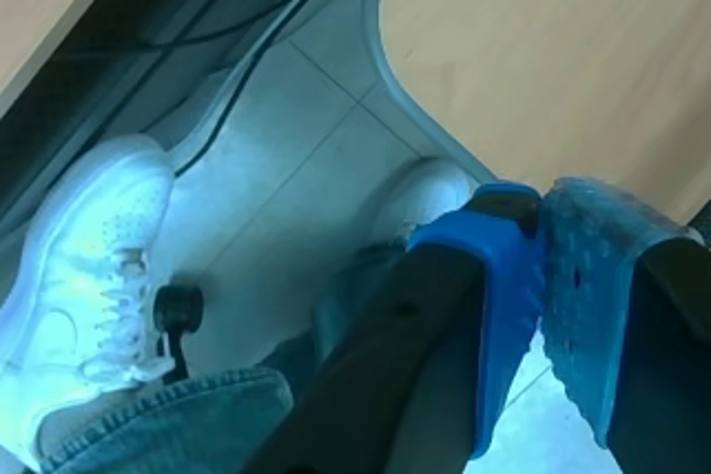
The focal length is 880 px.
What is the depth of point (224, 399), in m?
0.662
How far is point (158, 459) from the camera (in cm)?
63.4
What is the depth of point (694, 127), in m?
0.387
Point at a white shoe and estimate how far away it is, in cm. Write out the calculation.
Position in the image: (69, 339)
Edge pixels: (18, 456), (170, 163)
Size in pixels = √((170 − 18)² + (456 − 163)²) = 330 px
True size ≈ 25.2 cm
Depth = focal length × true size / size in pixels = 880 × 25.2 / 330 = 67.2 cm
